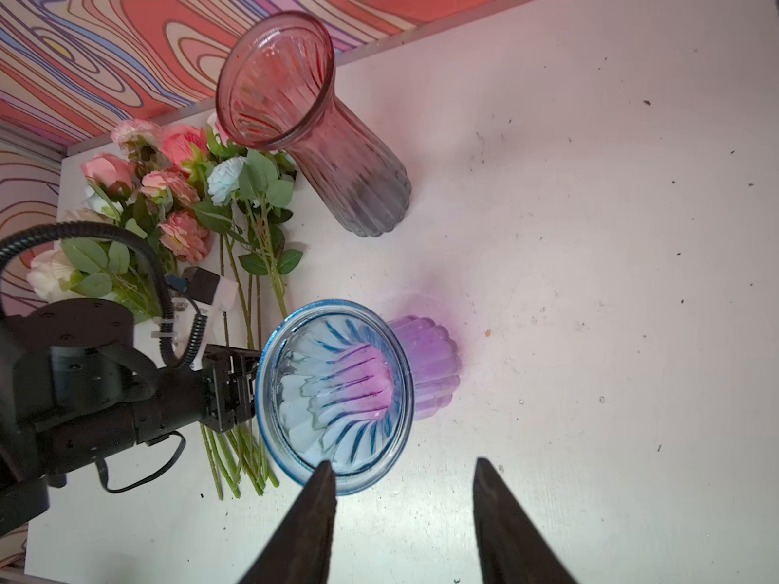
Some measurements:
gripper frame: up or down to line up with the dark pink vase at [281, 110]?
Up.
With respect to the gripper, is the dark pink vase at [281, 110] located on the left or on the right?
Left.
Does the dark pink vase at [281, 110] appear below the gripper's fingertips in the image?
No.
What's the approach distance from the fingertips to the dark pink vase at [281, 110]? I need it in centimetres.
About 24.2 cm.
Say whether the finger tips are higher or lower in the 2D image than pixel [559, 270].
Lower.
